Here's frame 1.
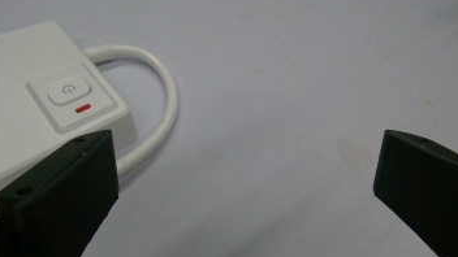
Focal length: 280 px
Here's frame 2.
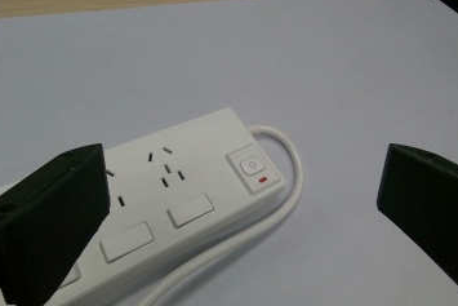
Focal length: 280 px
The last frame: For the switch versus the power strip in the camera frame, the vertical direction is down.
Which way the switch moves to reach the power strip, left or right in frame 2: right.
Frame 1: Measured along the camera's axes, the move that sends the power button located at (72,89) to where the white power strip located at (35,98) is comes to 1.5 cm to the left, 0.5 cm down and 0.3 cm back.
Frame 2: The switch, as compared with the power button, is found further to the left in the image.
